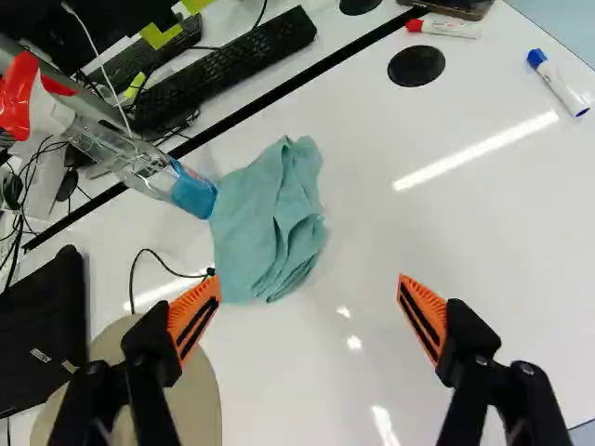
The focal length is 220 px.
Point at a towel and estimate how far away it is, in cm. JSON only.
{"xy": [271, 224], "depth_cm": 32.2}
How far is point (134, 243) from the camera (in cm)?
44.2
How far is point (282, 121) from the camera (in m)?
0.423
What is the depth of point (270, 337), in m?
0.316
